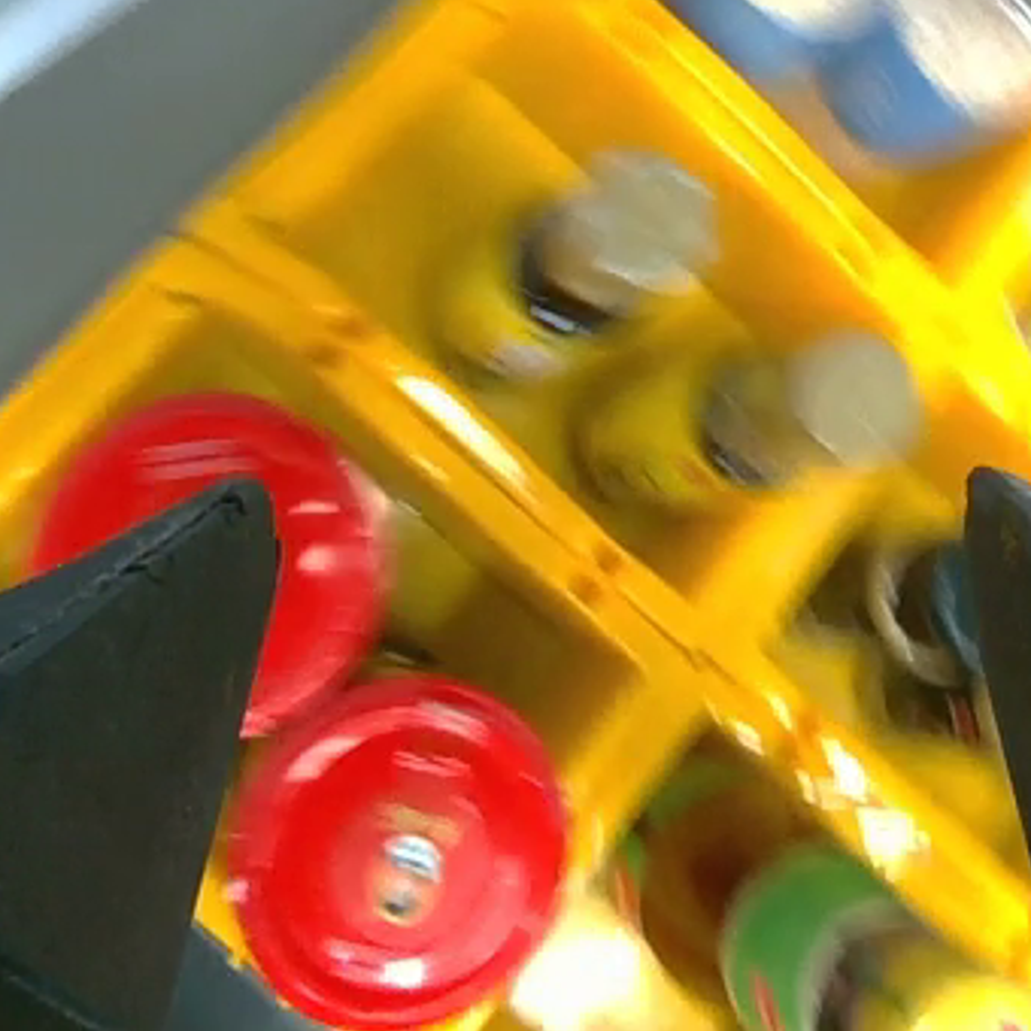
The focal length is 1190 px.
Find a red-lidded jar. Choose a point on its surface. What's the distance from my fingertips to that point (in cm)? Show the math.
Where the fingertips would meet: pixel (614, 501), depth: about 14.9 cm
Red-lidded jar: pixel (398, 817), depth: about 22.4 cm
Forward = object depth - fingertip depth = 22.4 - 14.9 = 7.5 cm
Right of the fingertips: about -4.0 cm
Down from the fingertips: about 7.0 cm
Total distance = sqrt(forward^2 + right^2 + down^2) = sqrt(7.5^2 + (-4.0)^2 + 7.0^2) = 11.0 cm
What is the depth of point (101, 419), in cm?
30.8
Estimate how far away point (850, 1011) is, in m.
0.209
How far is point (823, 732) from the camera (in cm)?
31.0
